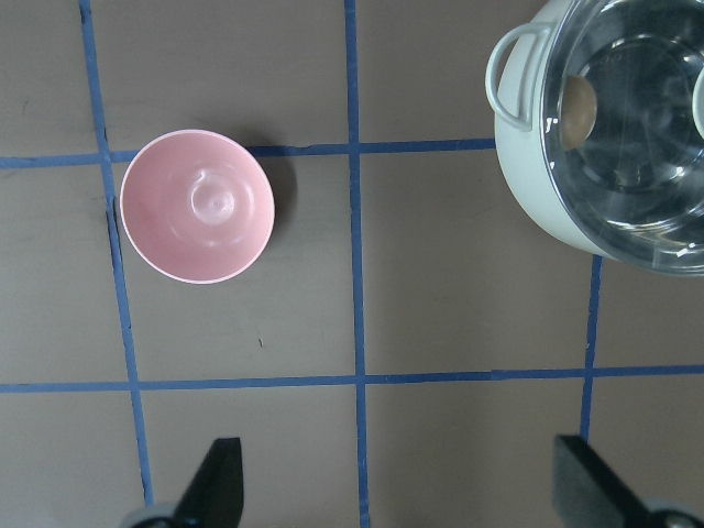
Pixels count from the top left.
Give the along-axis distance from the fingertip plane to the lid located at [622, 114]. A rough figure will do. Roughly 31 centimeters ahead of the tips.
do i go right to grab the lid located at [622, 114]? Yes
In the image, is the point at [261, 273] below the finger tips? No.
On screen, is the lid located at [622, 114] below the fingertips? No.
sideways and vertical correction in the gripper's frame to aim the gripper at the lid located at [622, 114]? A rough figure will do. Move 22 centimeters to the right and 16 centimeters up.
